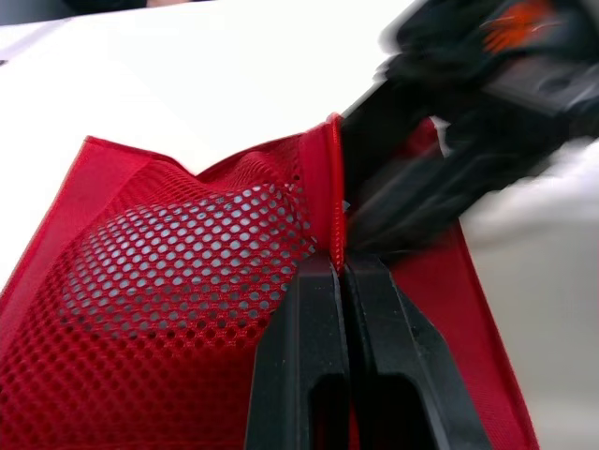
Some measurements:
| farther of pixel (436, 338) and pixel (63, 374) | pixel (63, 374) |
| d(pixel (312, 274), pixel (479, 77)) | 0.07 m |
| farther target (pixel (240, 258), pixel (312, 274)) | pixel (240, 258) |
| pixel (220, 307) depth value | 0.11 m |
| camera-nearest of pixel (479, 77) and pixel (158, 190) | pixel (479, 77) |
